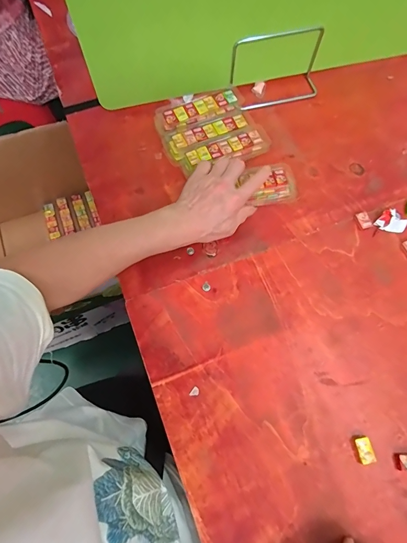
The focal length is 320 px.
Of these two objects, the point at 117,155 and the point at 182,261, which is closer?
the point at 182,261

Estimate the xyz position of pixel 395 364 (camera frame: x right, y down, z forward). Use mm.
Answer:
(236, 114, 397)

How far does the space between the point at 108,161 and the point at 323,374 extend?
1.421 feet

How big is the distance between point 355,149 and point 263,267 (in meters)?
0.27

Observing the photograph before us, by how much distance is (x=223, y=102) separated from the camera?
1.679ft

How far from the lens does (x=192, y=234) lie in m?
0.41

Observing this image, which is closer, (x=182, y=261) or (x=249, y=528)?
(x=249, y=528)

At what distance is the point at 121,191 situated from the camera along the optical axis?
1.582 feet

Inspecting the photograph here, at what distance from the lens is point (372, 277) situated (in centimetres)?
44.0

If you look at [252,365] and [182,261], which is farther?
[182,261]

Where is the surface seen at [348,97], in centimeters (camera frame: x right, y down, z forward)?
(25.4, -30.6, 56.5)

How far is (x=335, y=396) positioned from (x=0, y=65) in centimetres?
108.1

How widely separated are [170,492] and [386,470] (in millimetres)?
239

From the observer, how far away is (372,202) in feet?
1.59

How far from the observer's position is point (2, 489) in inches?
7.63

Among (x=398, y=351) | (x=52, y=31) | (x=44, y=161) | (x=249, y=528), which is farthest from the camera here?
(x=44, y=161)

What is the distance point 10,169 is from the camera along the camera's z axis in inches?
29.87

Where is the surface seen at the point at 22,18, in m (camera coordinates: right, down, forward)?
(-0.474, -0.662, 0.842)

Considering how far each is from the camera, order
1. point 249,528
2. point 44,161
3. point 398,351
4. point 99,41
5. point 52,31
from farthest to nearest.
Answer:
point 44,161
point 52,31
point 99,41
point 398,351
point 249,528

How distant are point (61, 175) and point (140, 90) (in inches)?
15.37

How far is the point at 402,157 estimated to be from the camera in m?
0.52

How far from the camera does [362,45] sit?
0.57 meters

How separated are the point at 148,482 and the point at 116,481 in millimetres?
43
